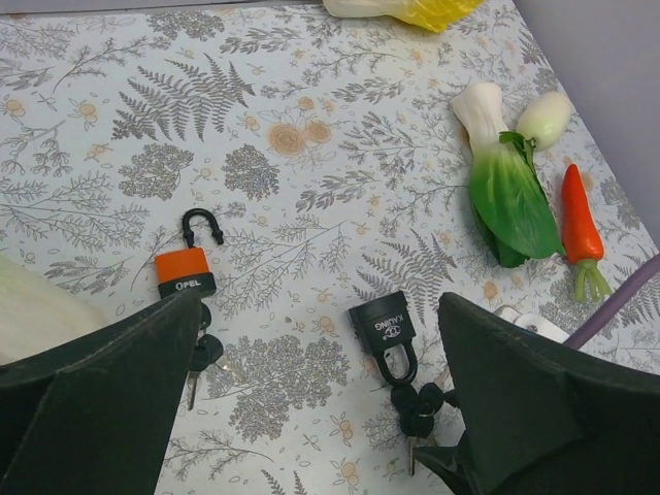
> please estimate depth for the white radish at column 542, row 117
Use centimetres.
52.5 centimetres
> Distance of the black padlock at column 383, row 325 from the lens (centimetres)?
38.3 centimetres
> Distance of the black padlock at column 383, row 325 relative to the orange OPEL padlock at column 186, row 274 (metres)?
0.184 metres
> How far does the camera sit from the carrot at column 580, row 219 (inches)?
20.5 inches
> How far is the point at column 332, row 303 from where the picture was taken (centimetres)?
40.1 centimetres
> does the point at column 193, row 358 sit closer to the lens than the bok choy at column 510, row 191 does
yes
